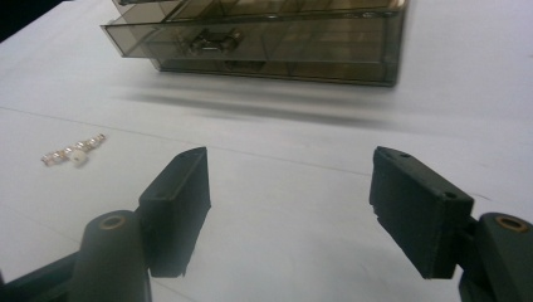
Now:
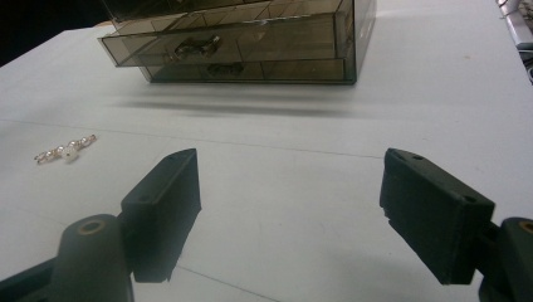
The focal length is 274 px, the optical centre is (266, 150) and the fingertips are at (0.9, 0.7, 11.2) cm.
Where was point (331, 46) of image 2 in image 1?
[376, 48]
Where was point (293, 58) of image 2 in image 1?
[326, 59]
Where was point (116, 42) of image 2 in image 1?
[121, 30]
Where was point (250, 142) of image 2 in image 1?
[275, 154]
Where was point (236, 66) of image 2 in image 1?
[259, 61]
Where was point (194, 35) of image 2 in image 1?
[210, 27]
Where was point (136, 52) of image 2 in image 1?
[143, 38]
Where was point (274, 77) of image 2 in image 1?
[301, 73]
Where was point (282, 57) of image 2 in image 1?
[313, 56]
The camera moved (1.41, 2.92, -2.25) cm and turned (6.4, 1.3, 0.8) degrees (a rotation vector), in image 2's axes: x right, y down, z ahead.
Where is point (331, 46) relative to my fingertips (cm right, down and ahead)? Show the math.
Same point in image 1: (376, 48)
Lens distortion: small
Without the rotation = (376, 48) rotated by (-6.4, -1.3, -0.8) degrees = (364, 81)
Shift in y = 81 - 46 = 35 px
Pixels from centre = 81 - 150 = -69 px
Depth = (focal length · move down - pixels from centre · move ahead) / shift = (274 · 2.92 - (-69) · (-2.25)) / 35 = (800.08 - 155.25) / 35 = 644.83 / 35 = 18.4 cm
Right of the camera = (x - centre x) · depth / focal length = (331 - 266) · 18.4 / 274 = 4.4 cm
Down from the camera = (y - centre y) · depth / focal length = (46 - 150) · 18.4 / 274 = -7.0 cm
Offset = (right, down, depth) - fingertips = (4.4, -7.0, 18.4) - (0.9, 0.7, 11.2) = (3.5, -7.7, 7.2) cm
Between the fingers? no
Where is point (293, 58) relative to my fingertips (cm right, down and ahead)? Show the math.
Same point in image 1: (326, 59)
Lens distortion: small
Without the rotation = (326, 59) rotated by (-6.4, -1.3, -0.8) degrees = (317, 91)
Shift in y = 91 - 58 = 33 px
Pixels from centre = 91 - 150 = -59 px
Depth = (focal length · move down - pixels from centre · move ahead) / shift = (274 · 2.92 - (-59) · (-2.25)) / 33 = (800.08 - 132.75) / 33 = 667.33 / 33 = 20.2 cm
Right of the camera = (x - centre x) · depth / focal length = (293 - 266) · 20.2 / 274 = 2.0 cm
Down from the camera = (y - centre y) · depth / focal length = (58 - 150) · 20.2 / 274 = -6.8 cm
Offset = (right, down, depth) - fingertips = (2.0, -6.8, 20.2) - (0.9, 0.7, 11.2) = (1.1, -7.5, 9.0) cm
Between the fingers? no
